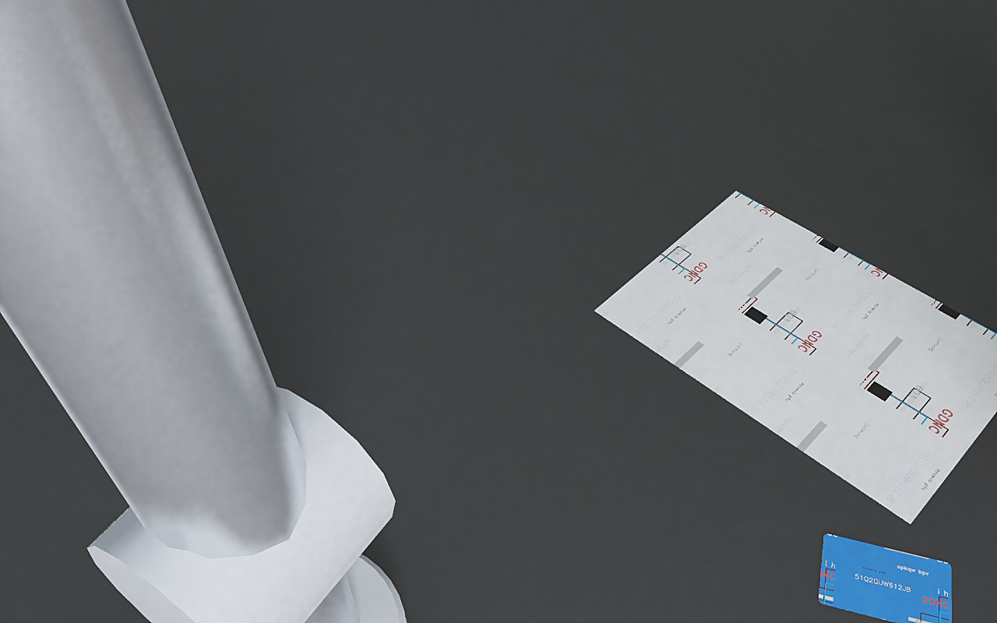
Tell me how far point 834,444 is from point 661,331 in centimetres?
16.5

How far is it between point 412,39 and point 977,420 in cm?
71.5

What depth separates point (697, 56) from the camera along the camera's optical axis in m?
1.069

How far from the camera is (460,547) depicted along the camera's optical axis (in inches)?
26.84

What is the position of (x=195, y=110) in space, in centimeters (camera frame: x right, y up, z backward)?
(-32.5, 21.6, -102.5)

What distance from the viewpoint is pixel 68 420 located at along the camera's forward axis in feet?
2.501

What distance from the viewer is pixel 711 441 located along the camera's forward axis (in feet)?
2.413

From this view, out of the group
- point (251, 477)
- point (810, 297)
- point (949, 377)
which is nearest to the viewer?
point (251, 477)

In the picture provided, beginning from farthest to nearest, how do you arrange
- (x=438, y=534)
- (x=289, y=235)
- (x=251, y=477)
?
1. (x=289, y=235)
2. (x=438, y=534)
3. (x=251, y=477)

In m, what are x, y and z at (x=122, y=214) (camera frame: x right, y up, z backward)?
(-0.119, 0.031, -0.304)

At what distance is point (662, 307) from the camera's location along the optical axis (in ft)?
2.709

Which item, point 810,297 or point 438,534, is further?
point 810,297

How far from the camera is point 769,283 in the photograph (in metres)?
0.841

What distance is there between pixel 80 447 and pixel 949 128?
2.852 feet

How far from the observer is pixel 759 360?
786 millimetres

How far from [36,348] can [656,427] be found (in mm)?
503

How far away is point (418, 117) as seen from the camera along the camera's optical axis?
3.308 feet

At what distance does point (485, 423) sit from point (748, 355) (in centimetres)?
22.6

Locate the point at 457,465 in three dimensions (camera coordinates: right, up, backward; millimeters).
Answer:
(-31, -117, -727)

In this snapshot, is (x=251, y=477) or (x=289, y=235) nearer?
(x=251, y=477)

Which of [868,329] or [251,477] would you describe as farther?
[868,329]

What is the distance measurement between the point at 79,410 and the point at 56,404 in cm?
45.5

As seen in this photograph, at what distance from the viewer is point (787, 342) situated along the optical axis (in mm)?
798
